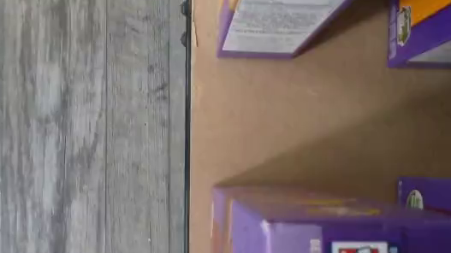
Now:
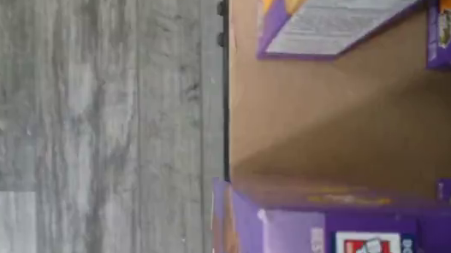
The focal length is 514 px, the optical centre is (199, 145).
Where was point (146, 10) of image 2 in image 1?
[115, 11]
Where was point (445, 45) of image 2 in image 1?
[403, 43]
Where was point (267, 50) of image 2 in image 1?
[224, 48]
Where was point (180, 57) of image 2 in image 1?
[148, 57]
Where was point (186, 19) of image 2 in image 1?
[155, 19]
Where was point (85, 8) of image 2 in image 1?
[54, 8]
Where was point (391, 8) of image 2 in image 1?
[328, 3]
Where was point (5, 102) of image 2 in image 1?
out of view
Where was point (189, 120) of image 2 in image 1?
[157, 120]
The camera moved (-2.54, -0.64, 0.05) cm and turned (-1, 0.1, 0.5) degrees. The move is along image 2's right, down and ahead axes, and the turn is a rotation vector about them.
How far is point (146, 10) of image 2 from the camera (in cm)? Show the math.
Same point in image 1: (115, 11)
Lens distortion: small
With the camera's turn undone = (115, 11) rotated by (1, -0.1, -0.5) degrees = (112, 2)
Shift in x = 112 − 146 = -34 px
Pixels from centre = 112 − 199 = -87 px
Depth = (focal length × move right − pixels from centre × move ahead) ÷ shift = (514 × (-2.54) − (-87) × 0.05) ÷ (-34) = (-1305.56 − (-4.35)) ÷ (-34) = -1301.21 ÷ (-34) = 38.3 cm
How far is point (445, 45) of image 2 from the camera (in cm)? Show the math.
Same point in image 1: (403, 43)
Lens distortion: small
With the camera's turn undone = (403, 43) rotated by (1, -0.1, -0.5) degrees = (402, 32)
Shift in x = 402 − 445 = -43 px
Pixels from centre = 402 − 199 = 203 px
Depth = (focal length × move right − pixels from centre × move ahead) ÷ shift = (514 × (-2.54) − 203 × 0.05) ÷ (-43) = (-1305.56 − 10.15) ÷ (-43) = -1315.71 ÷ (-43) = 30.6 cm
